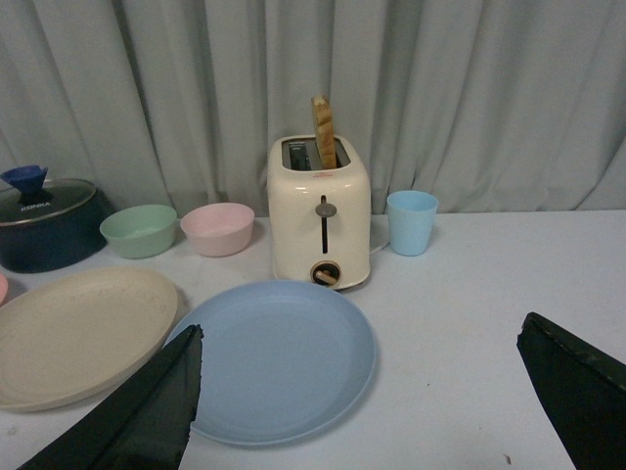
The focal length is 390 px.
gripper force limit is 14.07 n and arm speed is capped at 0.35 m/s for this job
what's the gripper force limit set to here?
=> 14.07 n
Estimate the camera's range to the blue plate at <279, 357>. (Unit: mm) No need to be exact. Return JSON.
=> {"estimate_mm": 426}
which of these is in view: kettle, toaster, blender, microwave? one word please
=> toaster
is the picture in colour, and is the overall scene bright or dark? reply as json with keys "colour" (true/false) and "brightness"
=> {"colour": true, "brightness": "bright"}
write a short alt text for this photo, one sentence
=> a cream toaster with a slice of bread sticking out stands on a white table among pastel dishes, with grey curtains behind.
